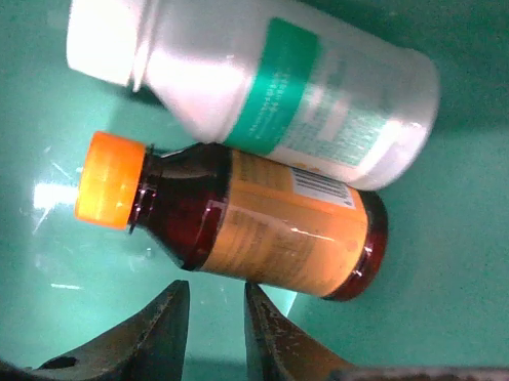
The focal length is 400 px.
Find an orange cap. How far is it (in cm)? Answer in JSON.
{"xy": [110, 180], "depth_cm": 11.0}
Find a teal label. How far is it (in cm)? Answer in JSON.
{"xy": [257, 88], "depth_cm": 10.2}
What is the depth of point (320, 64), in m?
0.10
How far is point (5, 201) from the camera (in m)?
0.15
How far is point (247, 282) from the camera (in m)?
0.14
